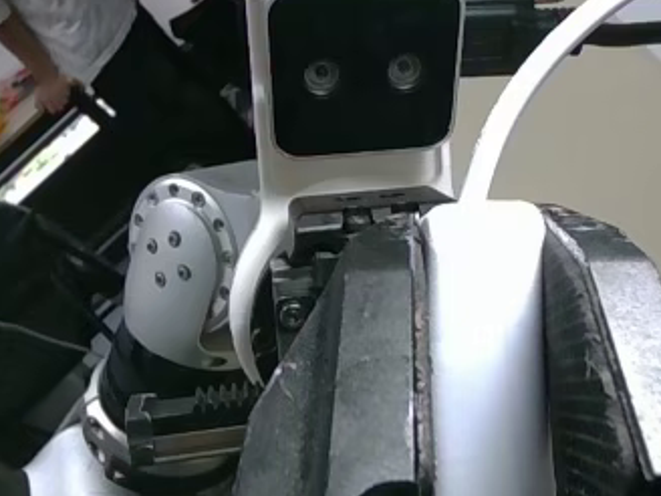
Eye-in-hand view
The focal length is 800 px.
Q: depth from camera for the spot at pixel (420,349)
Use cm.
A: 6.9
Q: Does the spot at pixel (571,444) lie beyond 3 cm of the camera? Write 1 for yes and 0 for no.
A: 1
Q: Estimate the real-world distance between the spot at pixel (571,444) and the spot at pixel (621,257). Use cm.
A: 1.8
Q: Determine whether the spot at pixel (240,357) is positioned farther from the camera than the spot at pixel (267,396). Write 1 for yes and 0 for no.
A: 1
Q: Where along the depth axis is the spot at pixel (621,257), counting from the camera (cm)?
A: 7.5
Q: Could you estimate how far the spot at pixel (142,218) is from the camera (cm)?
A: 26.8
